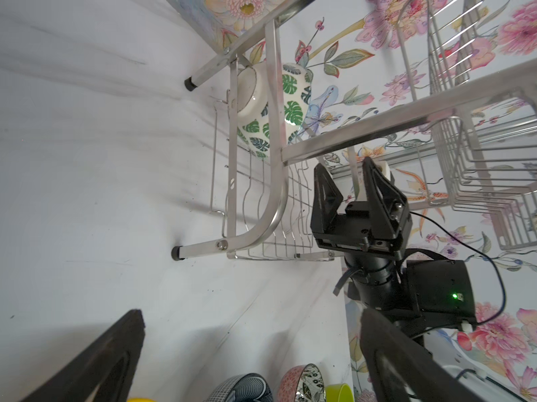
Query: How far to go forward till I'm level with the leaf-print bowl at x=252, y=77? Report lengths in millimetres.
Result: 234 millimetres
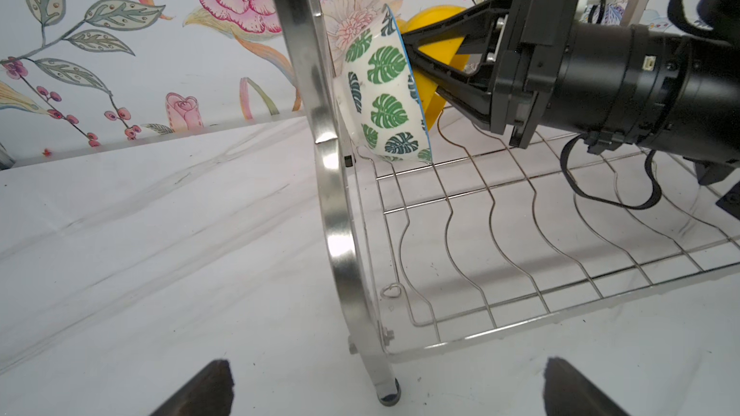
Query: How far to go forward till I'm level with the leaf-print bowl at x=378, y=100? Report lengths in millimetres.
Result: 161 millimetres
